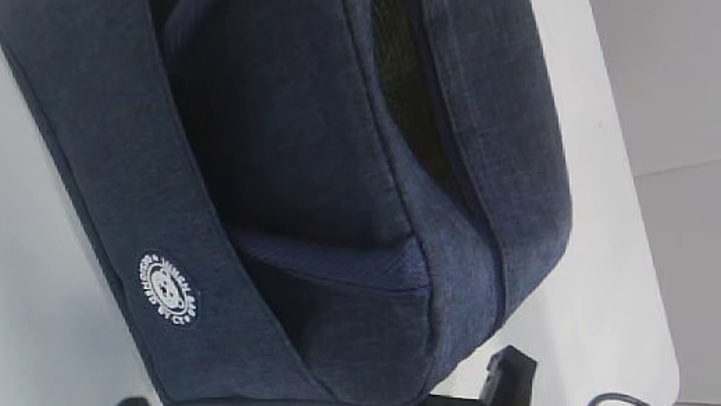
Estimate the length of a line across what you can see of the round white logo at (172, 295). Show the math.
Actual size ≈ 3.1 cm
Edges: (141, 260), (192, 319)
Apparent size = √((192 − 141)² + (319 − 260)²) = 78 px
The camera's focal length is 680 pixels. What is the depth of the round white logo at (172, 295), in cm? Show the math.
Distance = focal length × actual size ÷ apparent size = 680 × 3.1 ÷ 78 = 27.0 cm
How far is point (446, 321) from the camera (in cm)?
19.5
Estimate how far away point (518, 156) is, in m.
0.249
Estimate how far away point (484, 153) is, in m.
0.244
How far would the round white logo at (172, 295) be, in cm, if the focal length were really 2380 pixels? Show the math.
Distance = focal length × actual size ÷ apparent size = 2380 × 3.1 ÷ 78 = 94.6 cm
